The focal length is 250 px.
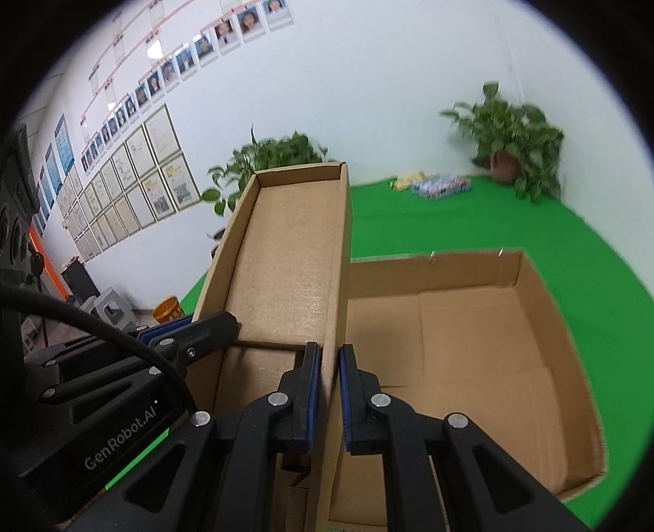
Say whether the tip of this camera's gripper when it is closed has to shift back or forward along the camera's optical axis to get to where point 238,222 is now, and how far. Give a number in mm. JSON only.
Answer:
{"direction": "forward", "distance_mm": 49}

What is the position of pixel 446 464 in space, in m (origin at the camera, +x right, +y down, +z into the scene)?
(0.035, 0.054, 0.053)

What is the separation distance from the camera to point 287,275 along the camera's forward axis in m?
0.158

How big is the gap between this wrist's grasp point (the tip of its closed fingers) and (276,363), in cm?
3.4

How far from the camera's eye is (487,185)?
68.1cm

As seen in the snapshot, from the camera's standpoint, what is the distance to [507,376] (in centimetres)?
22.0

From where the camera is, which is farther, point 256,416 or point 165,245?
point 165,245

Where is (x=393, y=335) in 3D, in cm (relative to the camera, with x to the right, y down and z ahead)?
(8.8, 7.2, 32.7)

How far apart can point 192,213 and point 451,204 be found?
4.165ft

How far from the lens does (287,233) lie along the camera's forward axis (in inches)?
6.85

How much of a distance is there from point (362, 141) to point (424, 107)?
0.921 ft

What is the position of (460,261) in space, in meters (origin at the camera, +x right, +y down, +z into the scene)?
(0.189, -0.030, 0.325)

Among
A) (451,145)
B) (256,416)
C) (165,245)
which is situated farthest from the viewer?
(165,245)

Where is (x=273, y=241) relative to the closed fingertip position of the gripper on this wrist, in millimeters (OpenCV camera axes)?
(-40, -66, 44)

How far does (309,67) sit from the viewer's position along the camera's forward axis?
688 millimetres

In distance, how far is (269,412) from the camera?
6.9 centimetres

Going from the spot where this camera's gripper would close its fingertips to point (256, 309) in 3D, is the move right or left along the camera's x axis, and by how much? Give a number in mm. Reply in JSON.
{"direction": "left", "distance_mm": 45}

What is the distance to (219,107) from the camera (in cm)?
83.3

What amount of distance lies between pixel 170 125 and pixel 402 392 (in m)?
1.438

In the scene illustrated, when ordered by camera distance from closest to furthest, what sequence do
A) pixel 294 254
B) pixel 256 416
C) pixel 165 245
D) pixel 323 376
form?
pixel 256 416, pixel 323 376, pixel 294 254, pixel 165 245

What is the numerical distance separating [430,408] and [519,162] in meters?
0.761

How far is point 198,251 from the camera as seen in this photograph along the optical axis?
4.505ft

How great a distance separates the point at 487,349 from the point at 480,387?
0.180 ft

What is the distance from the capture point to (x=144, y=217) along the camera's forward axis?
4.272 feet

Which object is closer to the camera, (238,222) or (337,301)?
(337,301)

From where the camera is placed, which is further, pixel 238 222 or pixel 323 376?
pixel 238 222

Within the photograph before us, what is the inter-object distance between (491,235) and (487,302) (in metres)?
0.236
